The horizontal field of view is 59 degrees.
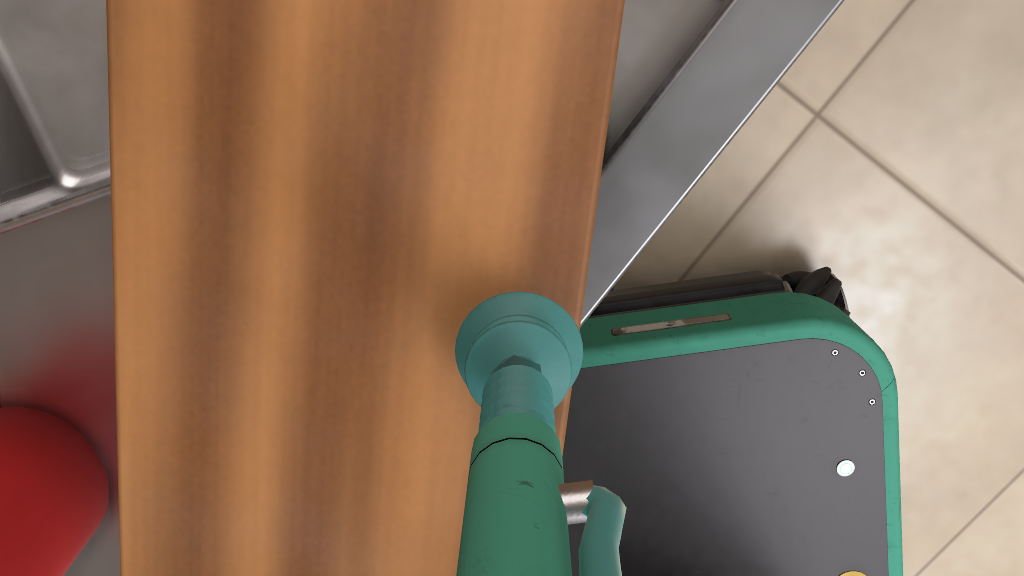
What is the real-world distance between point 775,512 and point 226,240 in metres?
0.978

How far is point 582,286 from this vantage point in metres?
0.226

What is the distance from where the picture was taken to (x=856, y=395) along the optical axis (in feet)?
3.387

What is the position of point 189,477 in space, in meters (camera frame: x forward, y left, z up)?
(0.245, 0.088, -0.051)

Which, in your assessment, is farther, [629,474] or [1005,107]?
[1005,107]

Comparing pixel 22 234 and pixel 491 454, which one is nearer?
pixel 491 454

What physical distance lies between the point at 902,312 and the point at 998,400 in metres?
0.206

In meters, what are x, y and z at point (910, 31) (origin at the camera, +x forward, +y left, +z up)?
(1.166, -0.516, 0.332)

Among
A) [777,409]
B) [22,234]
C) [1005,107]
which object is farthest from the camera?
[1005,107]

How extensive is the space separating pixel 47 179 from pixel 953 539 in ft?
4.660

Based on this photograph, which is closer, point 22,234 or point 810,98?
point 22,234

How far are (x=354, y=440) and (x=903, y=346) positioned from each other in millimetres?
1212

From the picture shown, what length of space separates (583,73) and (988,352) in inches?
50.29

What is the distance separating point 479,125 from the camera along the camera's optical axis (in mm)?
215

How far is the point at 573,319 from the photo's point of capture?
22.9 centimetres

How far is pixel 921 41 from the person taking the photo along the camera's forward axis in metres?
1.169

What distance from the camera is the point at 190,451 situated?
0.242 meters

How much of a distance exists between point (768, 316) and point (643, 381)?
0.162m

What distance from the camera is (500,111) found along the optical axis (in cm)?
21.4

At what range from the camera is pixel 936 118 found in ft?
3.928

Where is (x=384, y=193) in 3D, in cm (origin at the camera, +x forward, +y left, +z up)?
(22.0, 3.1, 2.3)

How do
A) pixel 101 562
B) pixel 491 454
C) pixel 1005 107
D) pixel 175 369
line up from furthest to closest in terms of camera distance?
pixel 1005 107 → pixel 101 562 → pixel 175 369 → pixel 491 454

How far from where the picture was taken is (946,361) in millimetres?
1296
